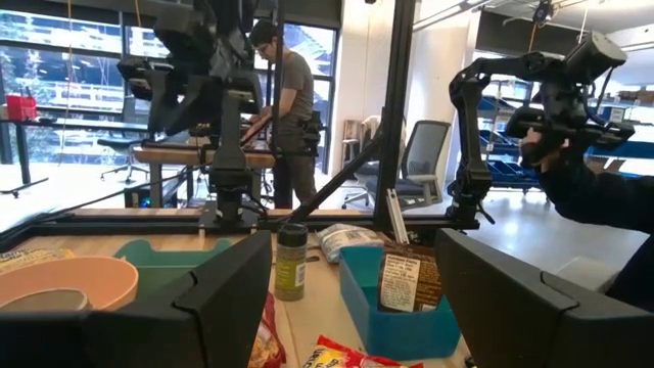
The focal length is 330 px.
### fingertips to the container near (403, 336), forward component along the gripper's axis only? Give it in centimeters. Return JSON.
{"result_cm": 19.4}

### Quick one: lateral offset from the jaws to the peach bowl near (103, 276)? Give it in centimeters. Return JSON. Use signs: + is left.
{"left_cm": 28.6}

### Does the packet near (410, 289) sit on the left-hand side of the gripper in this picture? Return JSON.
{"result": false}

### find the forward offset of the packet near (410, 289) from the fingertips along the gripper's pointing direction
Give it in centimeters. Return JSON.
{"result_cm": 23.6}

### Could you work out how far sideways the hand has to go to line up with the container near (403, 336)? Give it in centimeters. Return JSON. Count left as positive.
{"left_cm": -7.2}

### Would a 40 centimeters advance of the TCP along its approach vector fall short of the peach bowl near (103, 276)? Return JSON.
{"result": false}

